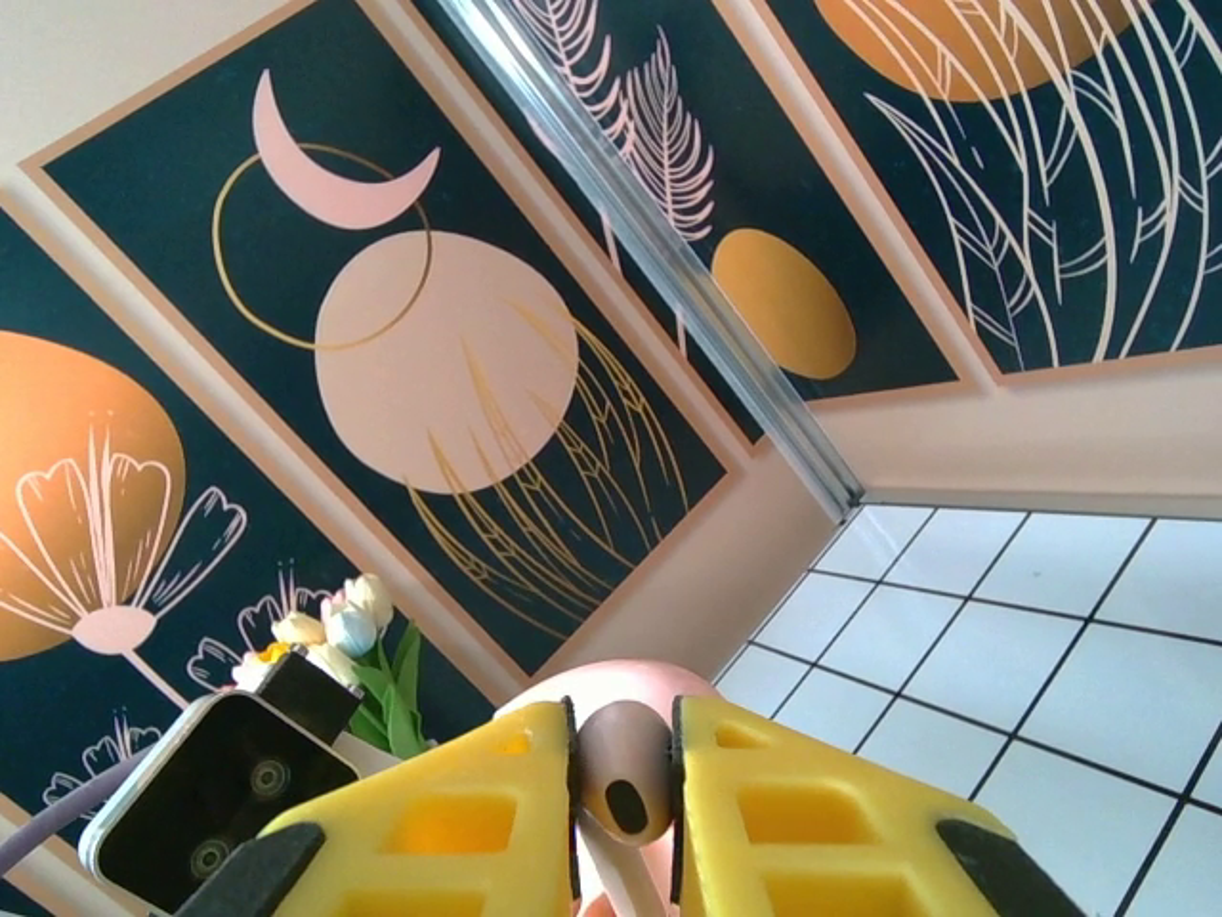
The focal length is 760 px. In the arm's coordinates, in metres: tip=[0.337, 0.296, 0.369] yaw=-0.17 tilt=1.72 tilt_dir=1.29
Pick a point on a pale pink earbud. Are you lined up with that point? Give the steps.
Pale pink earbud: pixel (623, 765)
Going straight down, the gripper lands at: (627, 744)
Gap right in the picture: about 0.001 m
Gap up in the picture: about -0.008 m
Picture right, in the arm's axes = (cos(yaw), sin(yaw)) = (cos(-0.17), sin(-0.17)) = (0.986, -0.169)
Picture up, in the arm's axes = (-sin(yaw), cos(yaw)) = (0.169, 0.986)
Move = gap right * picture right + gap up * picture up = 0.001 * (0.986, -0.169) + (-0.008) * (0.169, 0.986) = (0.000, -0.008) m
Goal = tip + move = (0.337, 0.296) + (0.000, -0.008) = (0.337, 0.288) m
Distance to move = sqrt(0.000^2 + (-0.008)^2) = 0.008 m
Lined up (within 0.02 m)? 0.008 < 0.02, so yes
